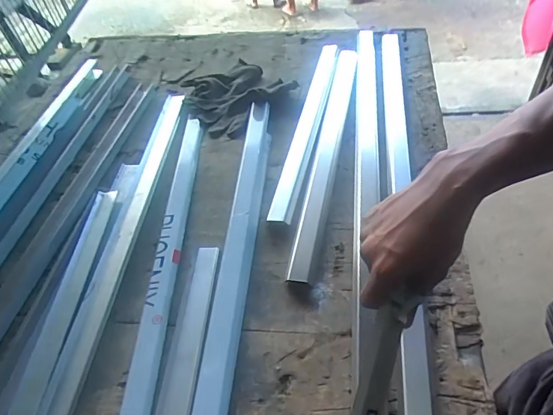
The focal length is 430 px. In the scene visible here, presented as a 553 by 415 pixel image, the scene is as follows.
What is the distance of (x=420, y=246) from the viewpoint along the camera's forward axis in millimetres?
355

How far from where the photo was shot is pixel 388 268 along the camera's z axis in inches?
14.13

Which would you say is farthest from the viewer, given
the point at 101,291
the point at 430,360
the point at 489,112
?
the point at 489,112

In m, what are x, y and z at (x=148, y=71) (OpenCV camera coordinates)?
(-0.324, -0.345, 1.093)

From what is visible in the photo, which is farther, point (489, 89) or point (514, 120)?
point (489, 89)

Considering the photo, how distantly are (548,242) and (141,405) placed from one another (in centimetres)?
152.5

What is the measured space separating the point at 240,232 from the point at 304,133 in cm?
26.1

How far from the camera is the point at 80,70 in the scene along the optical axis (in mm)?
1084

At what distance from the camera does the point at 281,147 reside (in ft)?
2.733

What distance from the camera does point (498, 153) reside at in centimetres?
34.5

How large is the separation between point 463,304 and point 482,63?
2.460m

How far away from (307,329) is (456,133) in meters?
1.643

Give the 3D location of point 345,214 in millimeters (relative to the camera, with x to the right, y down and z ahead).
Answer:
(114, 12, 701)

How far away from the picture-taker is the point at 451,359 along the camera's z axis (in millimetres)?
528

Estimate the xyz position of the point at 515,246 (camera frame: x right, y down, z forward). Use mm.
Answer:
(871, 143, 1520)

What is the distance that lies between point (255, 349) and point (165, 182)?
0.371 meters

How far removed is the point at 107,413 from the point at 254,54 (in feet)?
2.752

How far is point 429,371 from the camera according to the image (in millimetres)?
520

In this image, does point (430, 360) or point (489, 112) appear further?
point (489, 112)

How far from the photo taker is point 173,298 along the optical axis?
628 mm

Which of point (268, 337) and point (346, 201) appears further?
point (346, 201)

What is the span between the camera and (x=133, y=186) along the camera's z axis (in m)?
0.802

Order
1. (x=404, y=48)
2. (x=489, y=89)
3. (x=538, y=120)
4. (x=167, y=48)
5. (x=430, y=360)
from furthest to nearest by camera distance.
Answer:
(x=489, y=89) > (x=167, y=48) > (x=404, y=48) > (x=430, y=360) > (x=538, y=120)
